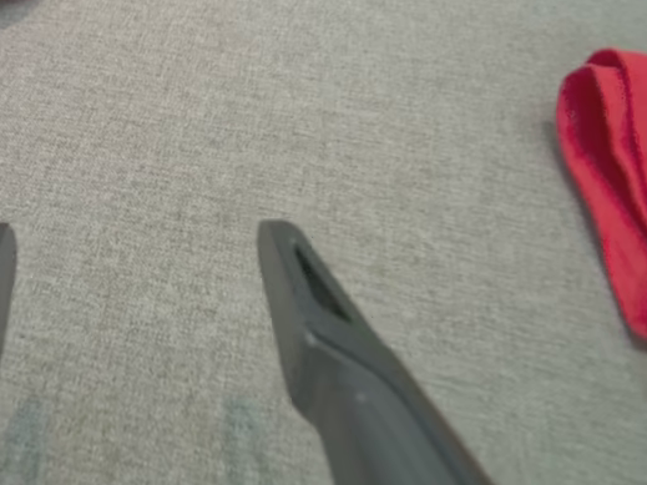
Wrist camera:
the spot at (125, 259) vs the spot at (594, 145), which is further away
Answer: Farther: the spot at (594, 145)
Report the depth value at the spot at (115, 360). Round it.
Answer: I'd estimate 14 cm.
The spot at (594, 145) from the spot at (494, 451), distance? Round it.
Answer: It's about 10 cm.
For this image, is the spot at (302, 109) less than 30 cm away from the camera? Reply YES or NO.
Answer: YES.
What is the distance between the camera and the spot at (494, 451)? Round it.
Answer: Looks like 15 cm.
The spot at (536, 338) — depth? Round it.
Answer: I'd estimate 17 cm.
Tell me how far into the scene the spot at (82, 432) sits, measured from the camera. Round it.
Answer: Looks like 13 cm.
